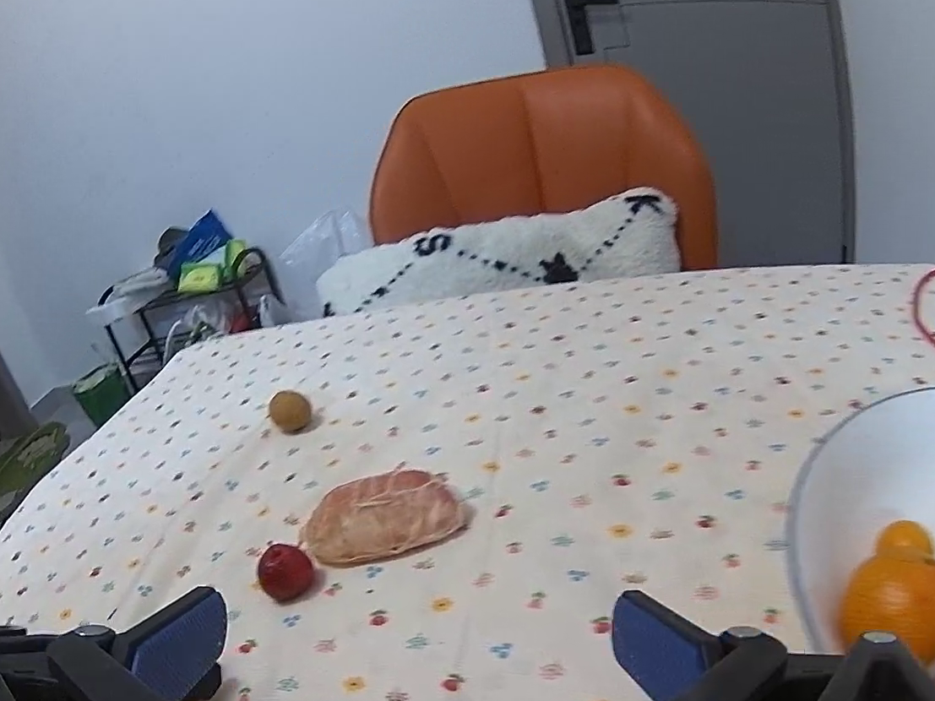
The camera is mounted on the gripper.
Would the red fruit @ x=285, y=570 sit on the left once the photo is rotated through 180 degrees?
no

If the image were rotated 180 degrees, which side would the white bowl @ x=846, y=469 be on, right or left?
left

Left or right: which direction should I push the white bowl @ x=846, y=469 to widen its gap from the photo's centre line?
right

